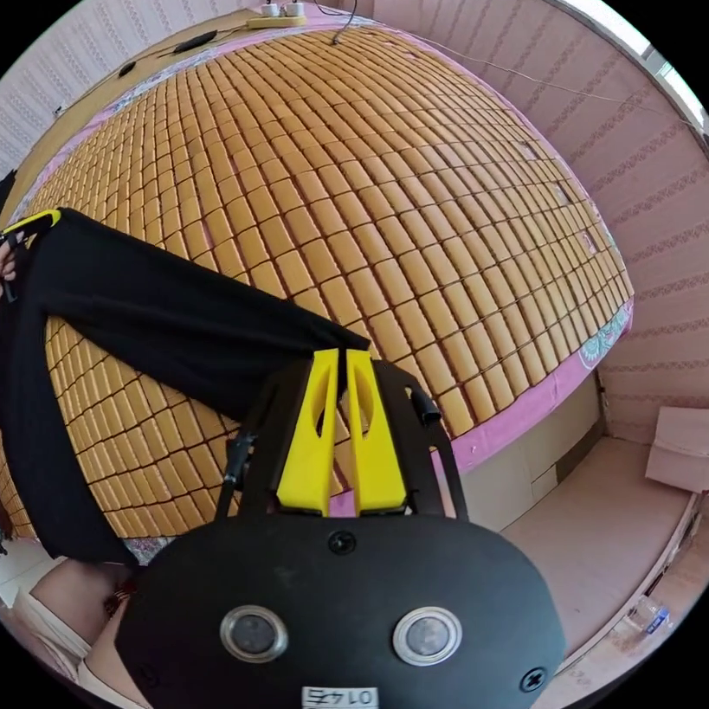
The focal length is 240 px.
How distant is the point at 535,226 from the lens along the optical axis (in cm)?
23.8

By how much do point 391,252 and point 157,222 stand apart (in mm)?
279

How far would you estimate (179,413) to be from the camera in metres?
0.196

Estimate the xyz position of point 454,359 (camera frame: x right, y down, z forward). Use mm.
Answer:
(93, 5, 215)

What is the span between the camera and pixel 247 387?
203mm

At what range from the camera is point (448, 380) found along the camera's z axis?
0.697ft

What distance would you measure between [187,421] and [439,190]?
0.364 meters

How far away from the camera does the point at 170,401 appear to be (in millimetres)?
196

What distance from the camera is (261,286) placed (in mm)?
208

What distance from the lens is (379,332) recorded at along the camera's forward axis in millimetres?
212

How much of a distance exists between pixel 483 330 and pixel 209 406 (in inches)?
10.76

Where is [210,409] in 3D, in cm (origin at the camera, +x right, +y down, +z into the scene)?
(-13.5, 5.3, 20.0)

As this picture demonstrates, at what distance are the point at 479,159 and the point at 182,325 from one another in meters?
0.413

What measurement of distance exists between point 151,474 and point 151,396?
90 mm

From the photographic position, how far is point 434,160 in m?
0.234

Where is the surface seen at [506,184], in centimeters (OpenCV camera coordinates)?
(20.7, -22.3, 23.9)

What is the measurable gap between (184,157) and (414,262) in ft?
1.115

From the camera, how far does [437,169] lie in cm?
23.4
